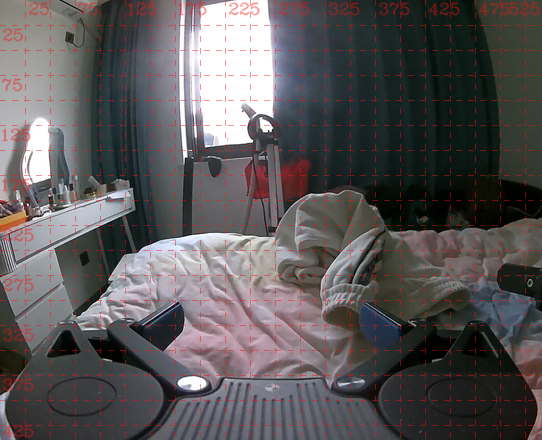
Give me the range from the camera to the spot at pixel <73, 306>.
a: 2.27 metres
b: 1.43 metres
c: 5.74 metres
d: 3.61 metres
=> b
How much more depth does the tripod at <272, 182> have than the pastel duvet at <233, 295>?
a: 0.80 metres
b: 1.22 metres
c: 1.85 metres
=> a
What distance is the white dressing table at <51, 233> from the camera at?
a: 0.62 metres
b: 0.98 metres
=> b
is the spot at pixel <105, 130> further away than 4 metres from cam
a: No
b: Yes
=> a
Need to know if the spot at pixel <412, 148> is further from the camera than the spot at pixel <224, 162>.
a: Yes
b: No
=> b
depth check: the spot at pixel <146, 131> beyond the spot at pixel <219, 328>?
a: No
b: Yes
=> b
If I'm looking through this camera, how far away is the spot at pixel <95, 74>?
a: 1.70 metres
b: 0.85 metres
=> a
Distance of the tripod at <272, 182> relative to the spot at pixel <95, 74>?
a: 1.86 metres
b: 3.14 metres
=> a
